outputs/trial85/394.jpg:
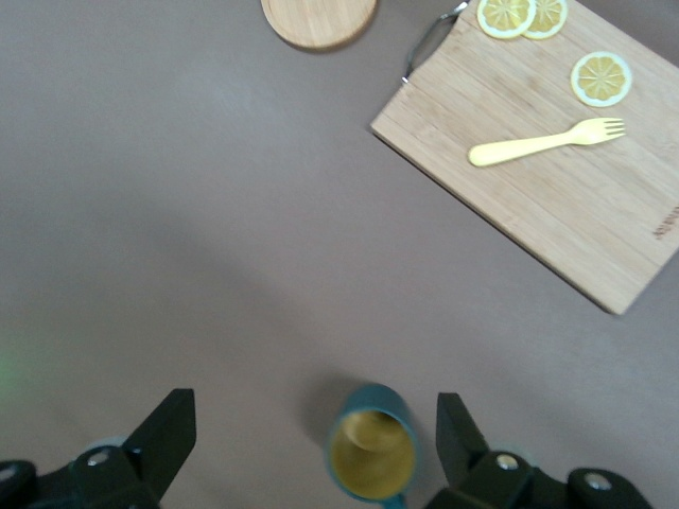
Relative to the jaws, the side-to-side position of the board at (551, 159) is 0.23 metres right.
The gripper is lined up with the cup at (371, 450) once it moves 0.04 metres right and 0.16 metres down.
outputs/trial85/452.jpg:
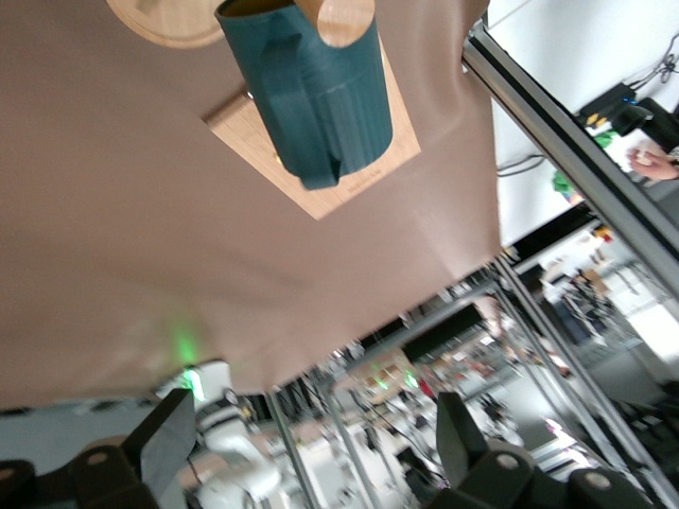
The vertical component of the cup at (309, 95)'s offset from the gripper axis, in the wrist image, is 0.14 metres up.
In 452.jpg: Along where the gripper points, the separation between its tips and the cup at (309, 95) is 0.04 metres.
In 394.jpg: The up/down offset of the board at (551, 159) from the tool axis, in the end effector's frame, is 0.14 metres up.
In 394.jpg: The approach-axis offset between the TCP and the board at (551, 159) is 0.28 metres.
